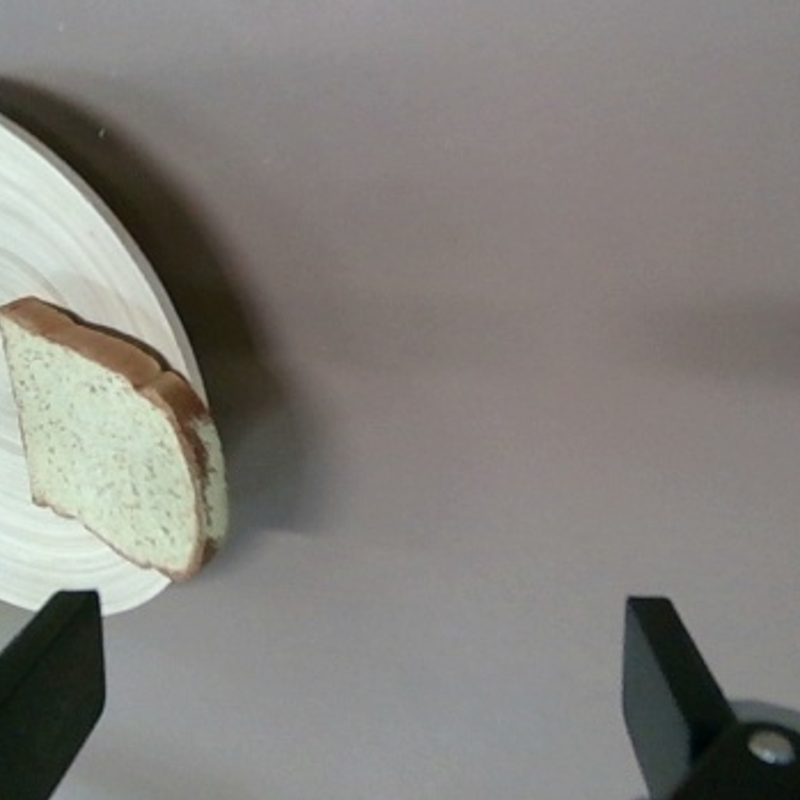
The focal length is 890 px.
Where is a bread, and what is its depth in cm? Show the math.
Position in the image: (106, 438)
Edges: (96, 323), (146, 568)
Apparent size = √((146 − 96)² + (568 − 323)²) = 250 px
True size ≈ 12.1 cm
Depth = focal length × true size / apparent size = 890 × 12.1 / 250 = 43.1 cm
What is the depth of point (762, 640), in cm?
37.5
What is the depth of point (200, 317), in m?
0.43
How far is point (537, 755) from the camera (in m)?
0.45
